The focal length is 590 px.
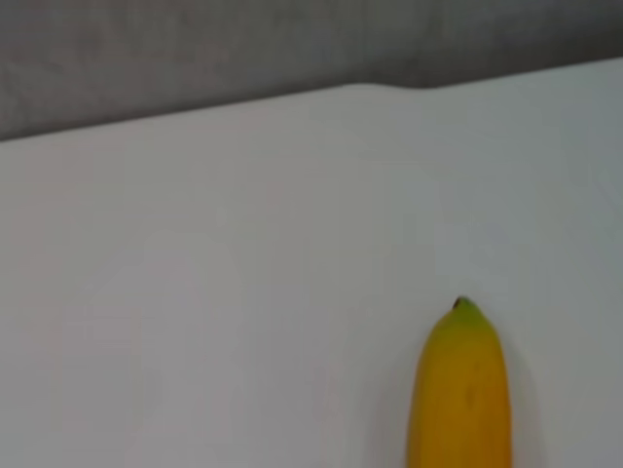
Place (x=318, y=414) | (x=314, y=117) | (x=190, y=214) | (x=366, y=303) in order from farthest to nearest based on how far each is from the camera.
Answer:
(x=314, y=117) > (x=190, y=214) > (x=366, y=303) > (x=318, y=414)

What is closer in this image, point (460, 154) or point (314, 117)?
point (460, 154)

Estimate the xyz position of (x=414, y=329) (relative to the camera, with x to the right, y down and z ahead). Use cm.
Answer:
(5.1, 4.3, 27.7)

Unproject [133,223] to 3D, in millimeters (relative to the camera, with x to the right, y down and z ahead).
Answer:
(-101, -8, 352)

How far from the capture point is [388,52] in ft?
1.41

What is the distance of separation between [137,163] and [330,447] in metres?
0.23

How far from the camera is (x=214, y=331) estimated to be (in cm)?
28.8

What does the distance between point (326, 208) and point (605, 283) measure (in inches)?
5.77

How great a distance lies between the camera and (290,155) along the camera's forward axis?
1.237ft

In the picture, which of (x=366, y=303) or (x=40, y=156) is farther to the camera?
(x=40, y=156)

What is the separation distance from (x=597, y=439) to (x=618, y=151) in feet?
0.58

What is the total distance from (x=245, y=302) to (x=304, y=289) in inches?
1.19

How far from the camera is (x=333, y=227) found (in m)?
0.33

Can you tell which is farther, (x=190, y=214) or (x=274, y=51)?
(x=274, y=51)

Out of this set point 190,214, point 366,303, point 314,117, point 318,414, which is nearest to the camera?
point 318,414

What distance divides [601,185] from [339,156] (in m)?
0.15

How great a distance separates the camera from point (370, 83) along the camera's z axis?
44.3 centimetres

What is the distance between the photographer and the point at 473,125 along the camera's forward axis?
0.37 meters

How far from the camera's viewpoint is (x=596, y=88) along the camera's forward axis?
1.259 ft

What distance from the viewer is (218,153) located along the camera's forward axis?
1.275 ft

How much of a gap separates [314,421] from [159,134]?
9.62 inches

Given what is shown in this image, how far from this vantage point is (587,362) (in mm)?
261

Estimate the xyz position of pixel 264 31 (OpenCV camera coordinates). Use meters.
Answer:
(-0.028, -0.142, 0.414)
